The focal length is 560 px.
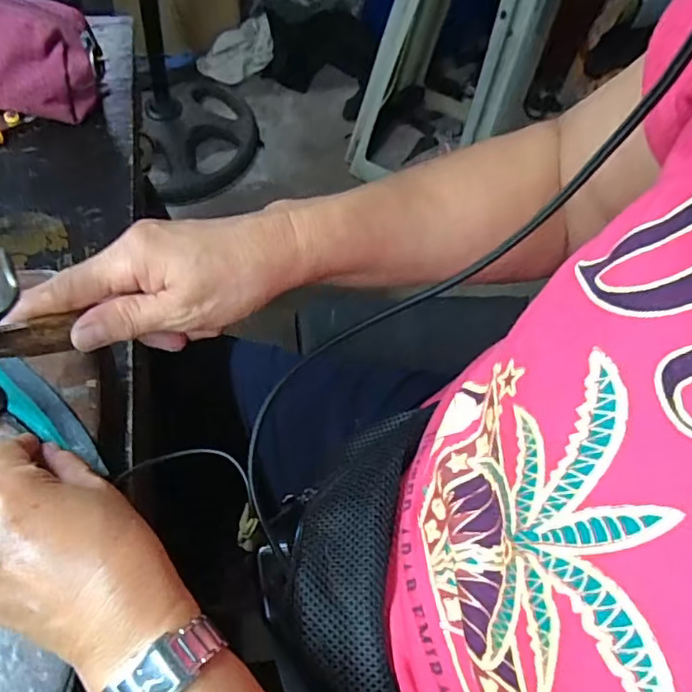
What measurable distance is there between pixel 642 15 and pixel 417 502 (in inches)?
61.88

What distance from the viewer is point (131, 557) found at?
0.21 meters

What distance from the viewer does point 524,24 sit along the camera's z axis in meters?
1.25

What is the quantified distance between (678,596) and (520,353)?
0.10m

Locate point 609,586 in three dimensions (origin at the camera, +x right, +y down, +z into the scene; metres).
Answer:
(0.078, 0.075, 0.174)

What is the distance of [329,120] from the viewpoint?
1.67m

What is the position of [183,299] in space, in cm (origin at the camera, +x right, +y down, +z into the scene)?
(-8.4, -2.1, 27.9)

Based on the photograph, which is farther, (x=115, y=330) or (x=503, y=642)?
(x=115, y=330)

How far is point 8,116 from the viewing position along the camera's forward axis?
44.4 centimetres

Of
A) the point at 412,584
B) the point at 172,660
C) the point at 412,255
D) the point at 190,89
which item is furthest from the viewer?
the point at 190,89

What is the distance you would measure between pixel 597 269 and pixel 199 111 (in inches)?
60.54

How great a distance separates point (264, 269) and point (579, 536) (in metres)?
0.18

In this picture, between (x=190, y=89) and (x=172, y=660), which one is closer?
(x=172, y=660)

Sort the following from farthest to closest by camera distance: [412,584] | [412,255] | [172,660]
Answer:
[412,255] → [412,584] → [172,660]

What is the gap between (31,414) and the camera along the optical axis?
29.5cm

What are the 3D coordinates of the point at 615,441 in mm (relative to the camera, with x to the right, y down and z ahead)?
(85, 34, 194)

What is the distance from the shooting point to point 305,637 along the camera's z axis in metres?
0.30

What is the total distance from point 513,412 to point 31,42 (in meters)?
0.44

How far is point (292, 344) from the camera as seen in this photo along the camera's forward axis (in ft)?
1.75

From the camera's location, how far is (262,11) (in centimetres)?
173.4

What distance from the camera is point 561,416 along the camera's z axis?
0.21 meters

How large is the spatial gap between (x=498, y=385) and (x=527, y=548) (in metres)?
0.07

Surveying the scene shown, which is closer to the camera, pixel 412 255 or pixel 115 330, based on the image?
pixel 115 330
